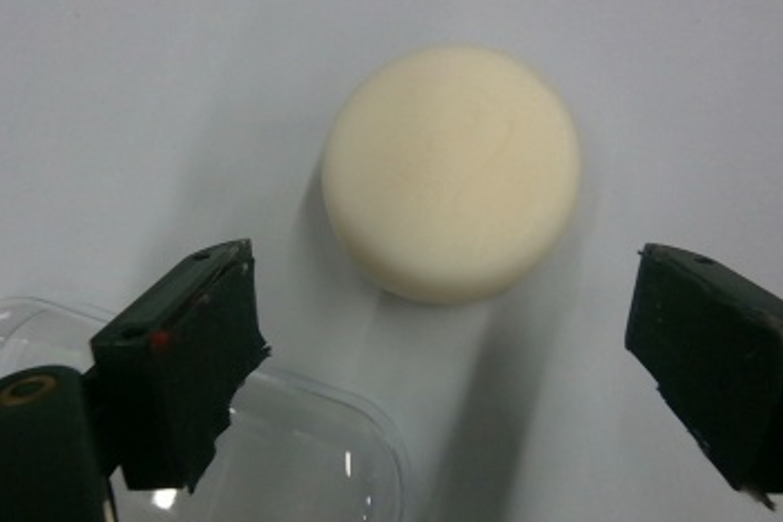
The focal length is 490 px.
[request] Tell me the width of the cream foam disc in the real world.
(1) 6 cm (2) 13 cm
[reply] (1)
